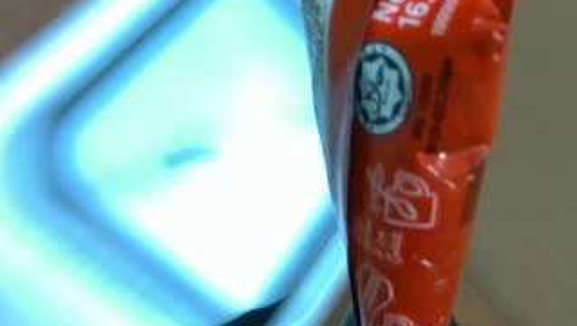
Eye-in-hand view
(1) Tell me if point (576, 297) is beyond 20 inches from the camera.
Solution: nope
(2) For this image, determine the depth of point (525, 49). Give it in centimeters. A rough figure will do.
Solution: 20 centimeters or so.
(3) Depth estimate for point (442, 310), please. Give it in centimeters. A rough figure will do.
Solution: About 6 centimeters.
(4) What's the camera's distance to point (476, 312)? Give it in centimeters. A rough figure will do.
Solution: Somewhere near 30 centimeters.
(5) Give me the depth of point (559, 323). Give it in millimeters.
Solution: 282 millimeters or so.
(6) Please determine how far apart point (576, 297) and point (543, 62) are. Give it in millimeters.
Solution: Somewhere around 130 millimeters.
